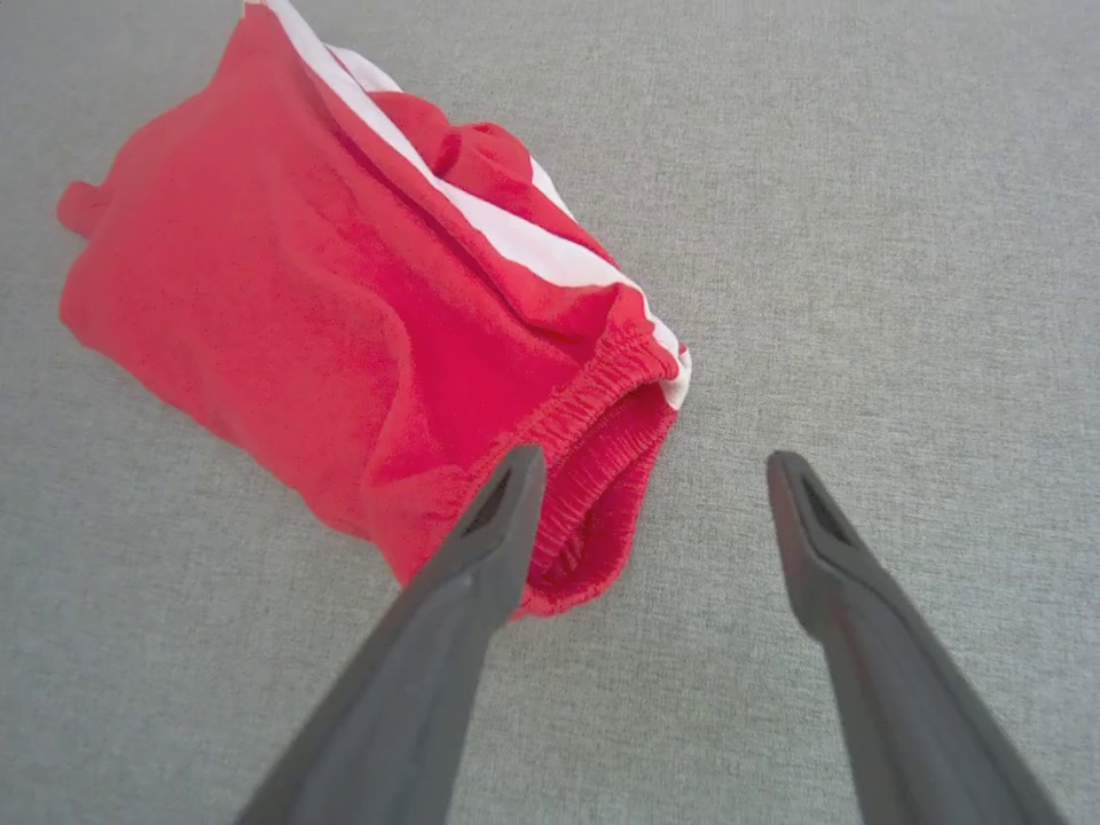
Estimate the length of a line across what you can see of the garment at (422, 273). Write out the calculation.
Real span ≈ 15.0 cm
Endpoints: (274, 473), (519, 143)
Apparent span = sqrt((519 - 274)^2 + (473 - 143)^2) = 411 px
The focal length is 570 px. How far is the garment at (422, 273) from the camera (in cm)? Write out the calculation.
Distance from the camera = focal length * real span / apparent span = 570 * 15.0 / 411 = 20.8 cm
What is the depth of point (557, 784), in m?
0.171
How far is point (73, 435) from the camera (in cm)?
21.6
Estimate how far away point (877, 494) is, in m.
0.187
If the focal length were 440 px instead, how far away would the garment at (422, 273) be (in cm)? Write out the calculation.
Distance from the camera = focal length * real span / apparent span = 440 * 15.0 / 411 = 16.1 cm
